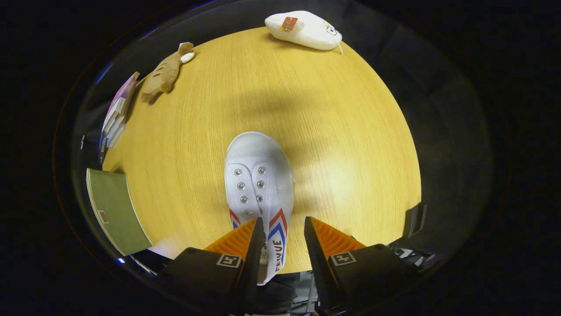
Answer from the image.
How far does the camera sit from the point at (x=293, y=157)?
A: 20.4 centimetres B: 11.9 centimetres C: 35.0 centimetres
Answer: A: 20.4 centimetres
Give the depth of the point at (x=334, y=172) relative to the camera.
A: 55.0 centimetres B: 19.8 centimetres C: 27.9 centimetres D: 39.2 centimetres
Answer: B: 19.8 centimetres
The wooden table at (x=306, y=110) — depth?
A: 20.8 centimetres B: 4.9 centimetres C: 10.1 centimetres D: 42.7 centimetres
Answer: A: 20.8 centimetres
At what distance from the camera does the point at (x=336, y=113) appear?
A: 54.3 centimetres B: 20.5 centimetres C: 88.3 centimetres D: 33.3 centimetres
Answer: B: 20.5 centimetres
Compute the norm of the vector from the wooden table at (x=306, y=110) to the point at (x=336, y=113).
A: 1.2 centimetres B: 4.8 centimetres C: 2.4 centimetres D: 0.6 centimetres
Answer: B: 4.8 centimetres
